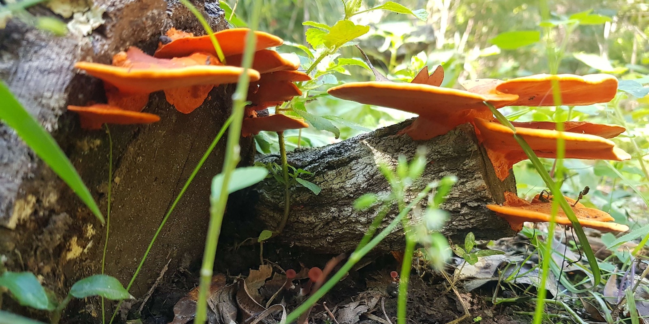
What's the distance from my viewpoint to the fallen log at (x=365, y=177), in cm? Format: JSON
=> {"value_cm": 24.1}
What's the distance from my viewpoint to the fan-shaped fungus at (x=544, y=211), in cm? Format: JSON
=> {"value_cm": 20.1}
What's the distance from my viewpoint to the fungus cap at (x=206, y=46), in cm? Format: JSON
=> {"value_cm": 18.0}
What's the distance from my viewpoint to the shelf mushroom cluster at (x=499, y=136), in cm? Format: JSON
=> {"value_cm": 20.5}
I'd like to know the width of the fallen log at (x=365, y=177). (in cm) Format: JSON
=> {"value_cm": 7.0}
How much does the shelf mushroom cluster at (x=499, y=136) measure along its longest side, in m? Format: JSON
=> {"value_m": 0.149}
